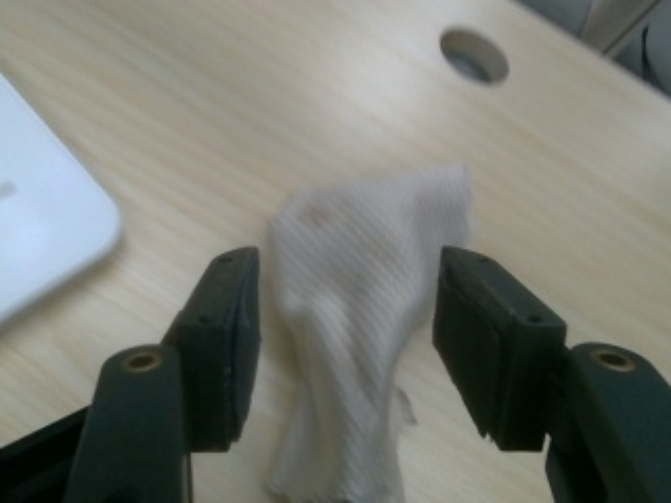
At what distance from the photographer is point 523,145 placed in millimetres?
276

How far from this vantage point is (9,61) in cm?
19.4

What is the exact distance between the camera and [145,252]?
176 mm

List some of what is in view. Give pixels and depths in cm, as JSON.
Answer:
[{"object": "crumpled white cloth", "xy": [368, 283], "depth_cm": 15.1}]

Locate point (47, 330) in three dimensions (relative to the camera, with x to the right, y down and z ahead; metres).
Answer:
(-0.101, 0.028, 0.153)

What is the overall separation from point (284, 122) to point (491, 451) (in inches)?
6.88

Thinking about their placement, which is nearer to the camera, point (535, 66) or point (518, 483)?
point (518, 483)

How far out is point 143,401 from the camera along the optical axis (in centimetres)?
5.8

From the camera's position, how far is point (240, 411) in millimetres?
75

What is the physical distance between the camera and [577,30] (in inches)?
65.97

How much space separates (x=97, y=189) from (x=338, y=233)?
0.093m

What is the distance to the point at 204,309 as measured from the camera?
0.075m

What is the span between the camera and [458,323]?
8.9 centimetres

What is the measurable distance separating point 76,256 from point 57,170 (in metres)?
0.036

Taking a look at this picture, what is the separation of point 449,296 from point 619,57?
188.0 centimetres

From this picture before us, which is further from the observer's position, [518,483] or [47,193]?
[518,483]

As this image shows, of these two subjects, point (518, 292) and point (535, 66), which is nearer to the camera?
point (518, 292)

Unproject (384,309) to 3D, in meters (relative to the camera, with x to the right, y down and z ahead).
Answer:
(0.015, 0.018, 0.146)
